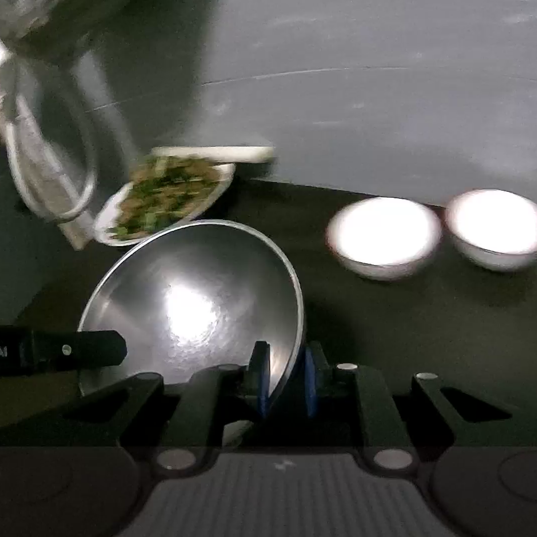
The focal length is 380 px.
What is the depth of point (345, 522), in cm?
4.1
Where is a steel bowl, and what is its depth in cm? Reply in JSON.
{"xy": [190, 299], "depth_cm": 21.2}
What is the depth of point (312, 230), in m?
0.370
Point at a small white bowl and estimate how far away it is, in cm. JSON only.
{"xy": [381, 238], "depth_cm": 30.4}
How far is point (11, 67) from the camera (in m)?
0.347
